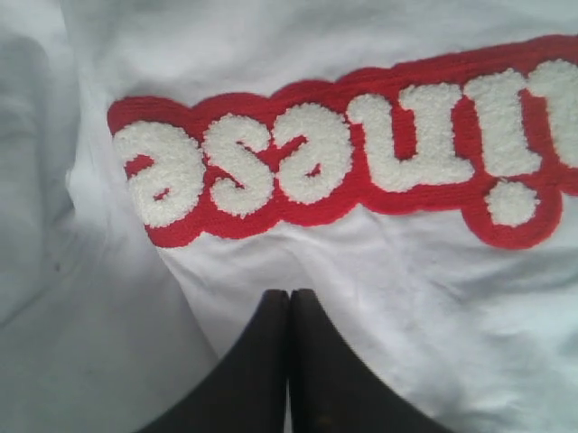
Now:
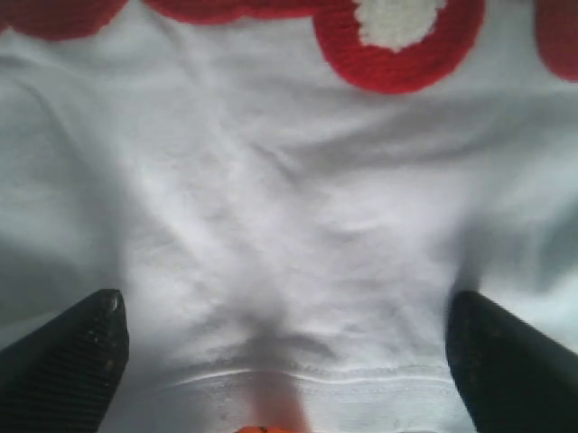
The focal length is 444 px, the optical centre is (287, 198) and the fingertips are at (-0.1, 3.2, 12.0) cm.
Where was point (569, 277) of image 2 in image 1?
out of view
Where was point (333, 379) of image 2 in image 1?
out of view
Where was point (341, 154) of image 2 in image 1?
[490, 286]
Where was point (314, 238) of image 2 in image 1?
[479, 340]
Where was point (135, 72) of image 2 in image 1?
[356, 242]
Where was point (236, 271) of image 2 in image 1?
[423, 366]
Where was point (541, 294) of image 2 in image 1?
out of view
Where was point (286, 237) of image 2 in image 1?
[459, 341]
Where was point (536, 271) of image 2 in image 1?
out of view
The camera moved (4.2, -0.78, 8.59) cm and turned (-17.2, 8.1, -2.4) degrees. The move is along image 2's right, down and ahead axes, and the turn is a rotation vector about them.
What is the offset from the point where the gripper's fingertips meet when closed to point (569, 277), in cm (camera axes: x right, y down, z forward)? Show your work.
Same point in image 1: out of view, so can't triangulate
Depth by eye ≈ 11.5 cm
Right of the camera = (x − centre x) × depth / focal length = (569 − 287) × 11.5 / 444 = 7.3 cm
Down from the camera = (y − centre y) × depth / focal length = (277 − 198) × 11.5 / 444 = 2.0 cm
From the fingertips = (right, down, depth) − fingertips = (7.3, 2.0, 11.5) − (-0.1, 3.2, 12.0) = (7.4, -1.2, -0.5) cm
Between the fingers? no
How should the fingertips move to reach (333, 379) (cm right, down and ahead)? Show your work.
Same point in image 1: out of view, so can't triangulate
Depth by eye ≈ 13.0 cm
Right of the camera = (x − centre x) × depth / focal length = (333 − 287) × 13.0 / 444 = 1.3 cm
Down from the camera = (y − centre y) × depth / focal length = (379 − 198) × 13.0 / 444 = 5.3 cm
From the fingertips = (right, down, depth) − fingertips = (1.3, 5.3, 13.0) − (-0.1, 3.2, 12.0) = (1.4, 2.1, 1.0) cm
Between the fingers? no
